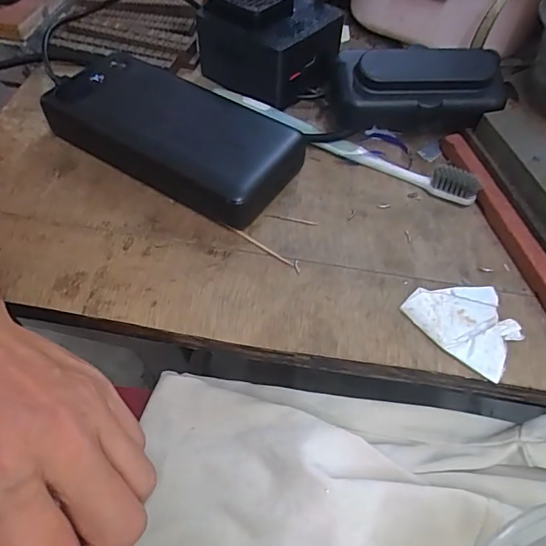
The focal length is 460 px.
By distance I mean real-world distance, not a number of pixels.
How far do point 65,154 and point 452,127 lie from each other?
245 millimetres

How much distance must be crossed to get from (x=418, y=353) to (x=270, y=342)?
0.233 ft

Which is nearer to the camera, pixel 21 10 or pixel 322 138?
pixel 322 138

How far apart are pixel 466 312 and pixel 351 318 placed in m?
0.056

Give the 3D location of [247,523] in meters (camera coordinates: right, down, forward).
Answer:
(-0.011, 0.106, 0.194)

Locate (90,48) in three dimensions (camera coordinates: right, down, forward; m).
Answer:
(-0.135, -0.167, 0.343)

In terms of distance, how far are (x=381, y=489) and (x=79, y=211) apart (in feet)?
0.694

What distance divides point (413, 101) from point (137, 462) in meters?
0.241

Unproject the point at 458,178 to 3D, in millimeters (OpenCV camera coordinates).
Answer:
(106, -54, 263)

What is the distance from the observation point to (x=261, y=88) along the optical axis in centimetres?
30.6

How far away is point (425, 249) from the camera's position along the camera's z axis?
255mm

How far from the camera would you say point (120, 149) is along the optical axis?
26.7 centimetres

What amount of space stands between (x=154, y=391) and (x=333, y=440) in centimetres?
9.2

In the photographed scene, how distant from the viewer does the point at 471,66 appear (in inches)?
10.84

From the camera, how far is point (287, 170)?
26.7cm

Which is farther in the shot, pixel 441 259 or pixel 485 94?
pixel 485 94

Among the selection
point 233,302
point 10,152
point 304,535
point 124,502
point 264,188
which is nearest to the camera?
point 124,502

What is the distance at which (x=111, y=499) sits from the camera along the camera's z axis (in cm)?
15.9

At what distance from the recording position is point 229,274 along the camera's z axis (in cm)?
24.2

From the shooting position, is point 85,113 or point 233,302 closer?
point 233,302

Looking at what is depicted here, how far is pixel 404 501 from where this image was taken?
19.1cm

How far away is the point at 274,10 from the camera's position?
29.2cm

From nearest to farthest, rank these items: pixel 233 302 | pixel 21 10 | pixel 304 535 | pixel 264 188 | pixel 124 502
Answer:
pixel 124 502 → pixel 304 535 → pixel 233 302 → pixel 264 188 → pixel 21 10
